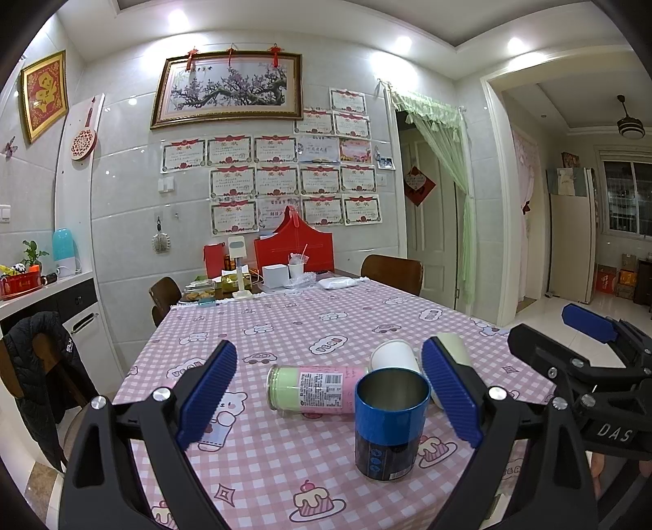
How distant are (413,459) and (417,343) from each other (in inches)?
12.75

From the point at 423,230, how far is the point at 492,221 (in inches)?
29.54

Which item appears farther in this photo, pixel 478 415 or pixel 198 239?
pixel 198 239

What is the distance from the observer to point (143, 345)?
120.3 centimetres

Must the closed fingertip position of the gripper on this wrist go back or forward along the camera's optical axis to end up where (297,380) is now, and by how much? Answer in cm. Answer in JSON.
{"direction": "forward", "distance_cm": 16.4}

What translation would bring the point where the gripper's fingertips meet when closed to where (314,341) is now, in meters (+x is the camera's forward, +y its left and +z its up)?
(0.411, 0.029, -0.116)

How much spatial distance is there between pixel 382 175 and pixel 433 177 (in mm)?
927

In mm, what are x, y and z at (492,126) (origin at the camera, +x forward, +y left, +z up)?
(1626, -1493, 1318)

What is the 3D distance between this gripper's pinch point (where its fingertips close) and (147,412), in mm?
95

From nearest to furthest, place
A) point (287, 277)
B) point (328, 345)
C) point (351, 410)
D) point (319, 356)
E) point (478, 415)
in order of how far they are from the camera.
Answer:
point (478, 415) → point (351, 410) → point (319, 356) → point (328, 345) → point (287, 277)

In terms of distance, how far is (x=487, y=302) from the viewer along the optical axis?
206.4 centimetres

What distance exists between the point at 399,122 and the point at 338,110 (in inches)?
23.84

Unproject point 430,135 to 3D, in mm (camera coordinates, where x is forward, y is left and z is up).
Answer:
(1717, -843, 1122)

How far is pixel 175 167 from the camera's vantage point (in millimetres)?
1152

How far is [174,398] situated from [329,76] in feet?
6.358

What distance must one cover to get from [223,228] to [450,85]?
2.506 metres

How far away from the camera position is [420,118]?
5.440 ft

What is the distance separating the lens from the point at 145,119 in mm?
1003

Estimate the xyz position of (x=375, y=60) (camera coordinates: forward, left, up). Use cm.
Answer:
(147.3, -38.6, 172.6)

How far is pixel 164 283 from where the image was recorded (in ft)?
3.146

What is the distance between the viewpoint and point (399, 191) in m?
1.714

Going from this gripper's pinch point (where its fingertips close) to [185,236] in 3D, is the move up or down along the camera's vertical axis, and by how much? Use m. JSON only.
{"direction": "up", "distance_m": 0.238}

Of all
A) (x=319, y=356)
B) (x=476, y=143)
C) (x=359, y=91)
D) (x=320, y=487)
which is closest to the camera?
(x=320, y=487)

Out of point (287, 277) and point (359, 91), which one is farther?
point (359, 91)

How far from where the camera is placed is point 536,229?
89.10 inches

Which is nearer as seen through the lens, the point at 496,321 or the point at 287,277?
the point at 287,277

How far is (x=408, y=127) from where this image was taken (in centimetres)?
222.4
